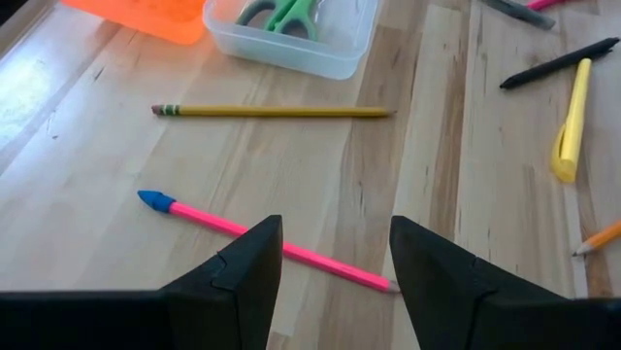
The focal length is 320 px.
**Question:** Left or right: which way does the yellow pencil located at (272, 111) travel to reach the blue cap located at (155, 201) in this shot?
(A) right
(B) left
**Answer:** (B) left

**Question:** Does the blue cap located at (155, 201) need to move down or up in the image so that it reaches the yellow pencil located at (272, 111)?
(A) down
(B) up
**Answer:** (B) up

